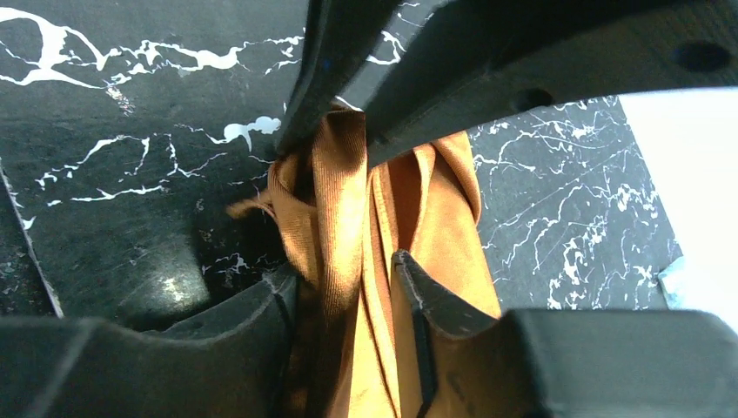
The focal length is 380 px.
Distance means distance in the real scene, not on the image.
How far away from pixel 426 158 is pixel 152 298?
125 mm

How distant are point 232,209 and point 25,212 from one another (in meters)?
0.061

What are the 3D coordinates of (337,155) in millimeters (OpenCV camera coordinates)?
(-10, -17, 114)

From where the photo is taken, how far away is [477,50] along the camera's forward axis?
0.092 metres

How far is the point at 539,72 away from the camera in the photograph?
0.261ft

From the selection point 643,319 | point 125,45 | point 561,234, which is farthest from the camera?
point 561,234

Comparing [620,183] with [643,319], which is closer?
[643,319]

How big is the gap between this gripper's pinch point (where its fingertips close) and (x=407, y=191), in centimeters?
5.0

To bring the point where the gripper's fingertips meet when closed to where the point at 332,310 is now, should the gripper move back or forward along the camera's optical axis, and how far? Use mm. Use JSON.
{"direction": "back", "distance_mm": 36}

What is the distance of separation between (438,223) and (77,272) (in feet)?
0.503

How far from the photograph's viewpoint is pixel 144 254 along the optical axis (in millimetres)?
126

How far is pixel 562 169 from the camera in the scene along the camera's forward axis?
0.364 metres

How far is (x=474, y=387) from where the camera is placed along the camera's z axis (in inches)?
1.89

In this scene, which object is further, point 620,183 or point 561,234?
point 620,183

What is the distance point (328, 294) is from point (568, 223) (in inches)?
11.80

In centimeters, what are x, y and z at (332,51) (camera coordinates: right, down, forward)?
(-0.9, -3.9, 9.1)

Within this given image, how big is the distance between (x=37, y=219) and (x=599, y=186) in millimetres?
468

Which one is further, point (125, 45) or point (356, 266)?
point (125, 45)

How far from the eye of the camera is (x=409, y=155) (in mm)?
176

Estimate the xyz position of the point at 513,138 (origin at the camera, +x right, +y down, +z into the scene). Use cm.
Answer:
(12.0, -6.3, 31.5)

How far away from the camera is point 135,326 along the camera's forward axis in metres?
0.118

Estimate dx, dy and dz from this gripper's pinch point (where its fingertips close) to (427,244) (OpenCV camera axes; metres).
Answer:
(0.038, -0.001, 0.046)

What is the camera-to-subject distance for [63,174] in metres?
0.117

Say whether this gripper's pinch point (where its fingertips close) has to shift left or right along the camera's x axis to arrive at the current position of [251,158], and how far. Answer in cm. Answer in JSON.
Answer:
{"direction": "left", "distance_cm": 4.2}

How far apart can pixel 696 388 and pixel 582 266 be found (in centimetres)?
34.8

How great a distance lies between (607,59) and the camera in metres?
0.069

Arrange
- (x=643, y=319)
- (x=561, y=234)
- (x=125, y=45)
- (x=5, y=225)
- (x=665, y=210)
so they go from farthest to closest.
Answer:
1. (x=665, y=210)
2. (x=561, y=234)
3. (x=125, y=45)
4. (x=5, y=225)
5. (x=643, y=319)
